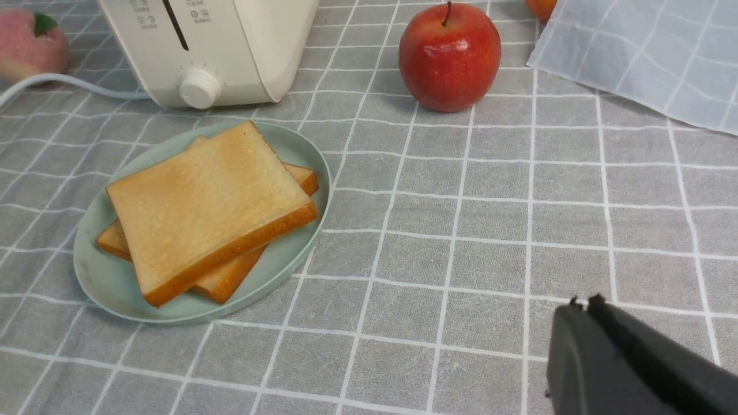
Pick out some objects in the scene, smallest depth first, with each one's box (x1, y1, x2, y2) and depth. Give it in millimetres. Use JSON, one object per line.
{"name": "toasted bread slice", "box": [96, 137, 318, 305], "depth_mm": 333}
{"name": "gray checkered tablecloth", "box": [0, 0, 738, 415], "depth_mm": 334}
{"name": "toasted bread slice", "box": [107, 121, 318, 308], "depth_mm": 350}
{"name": "light green plate", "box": [73, 122, 332, 325], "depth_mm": 368}
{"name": "red apple", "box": [398, 2, 502, 112], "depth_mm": 390}
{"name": "white toaster", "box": [98, 0, 319, 109], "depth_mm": 419}
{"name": "white cloth", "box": [528, 0, 738, 135], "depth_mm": 423}
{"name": "red apple", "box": [0, 9, 69, 82], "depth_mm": 527}

